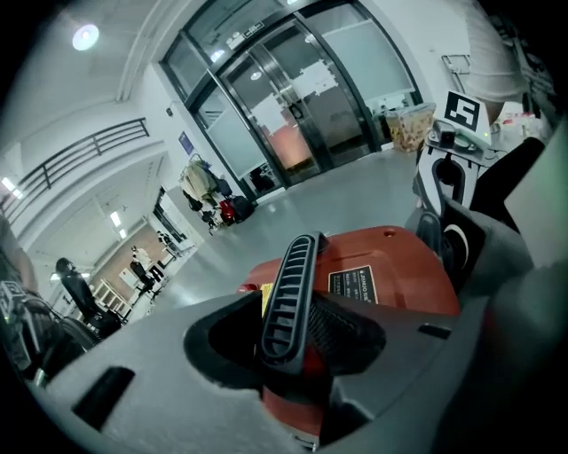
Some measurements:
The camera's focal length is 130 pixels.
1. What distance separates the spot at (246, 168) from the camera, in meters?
Around 2.609 meters.
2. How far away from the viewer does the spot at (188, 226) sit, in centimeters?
Looks like 325.6 centimeters.
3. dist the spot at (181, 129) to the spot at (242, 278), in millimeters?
It comes to 3172 millimeters.
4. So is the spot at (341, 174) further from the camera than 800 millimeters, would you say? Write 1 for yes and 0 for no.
1
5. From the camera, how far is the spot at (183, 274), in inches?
Looks like 77.3 inches.
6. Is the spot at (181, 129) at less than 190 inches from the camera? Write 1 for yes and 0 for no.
1
